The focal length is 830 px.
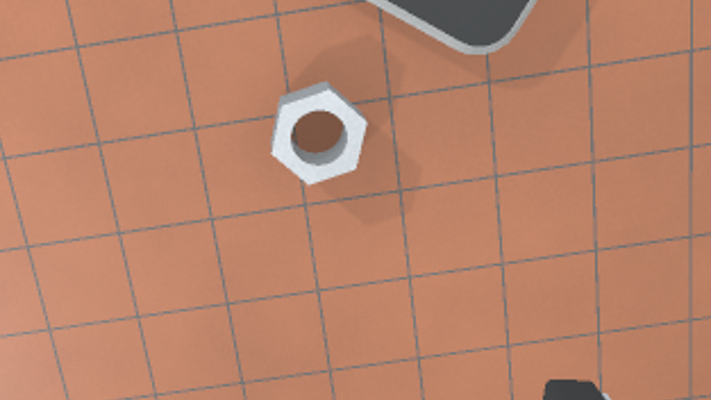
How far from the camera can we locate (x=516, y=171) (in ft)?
0.666

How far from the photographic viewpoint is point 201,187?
195 mm

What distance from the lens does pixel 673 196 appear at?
0.688 feet

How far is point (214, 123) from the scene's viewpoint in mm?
190

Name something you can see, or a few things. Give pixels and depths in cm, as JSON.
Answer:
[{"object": "nut", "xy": [328, 157], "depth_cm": 19.0}]
